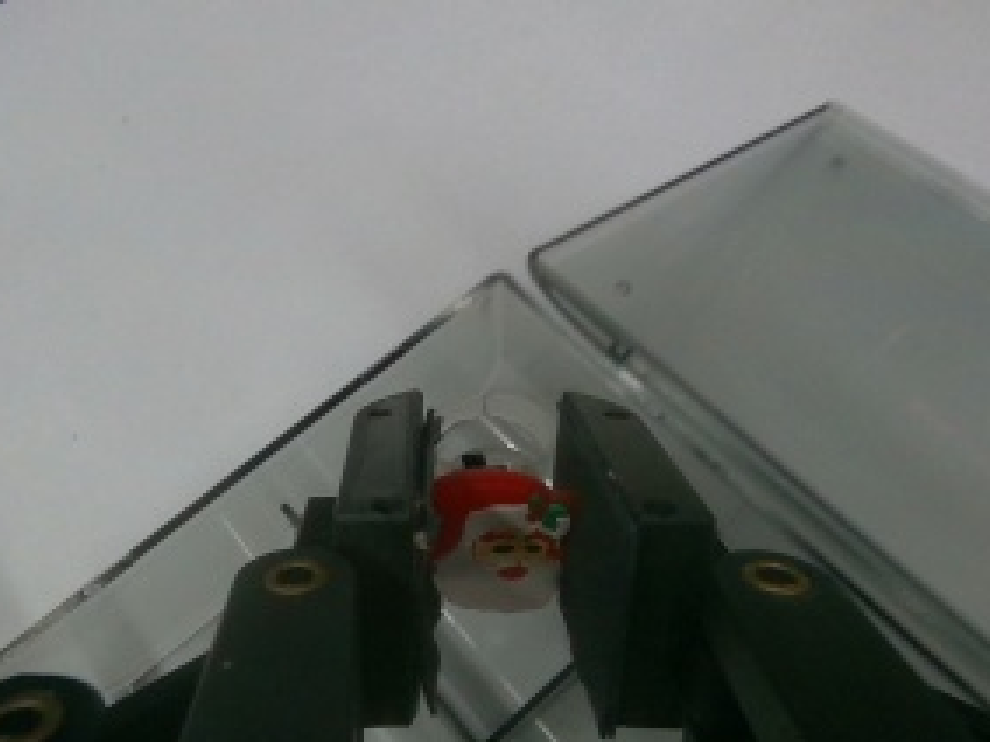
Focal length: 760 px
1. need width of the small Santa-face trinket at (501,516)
Just about 1.4 cm.
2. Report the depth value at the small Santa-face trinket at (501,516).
8.8 cm, roughly.
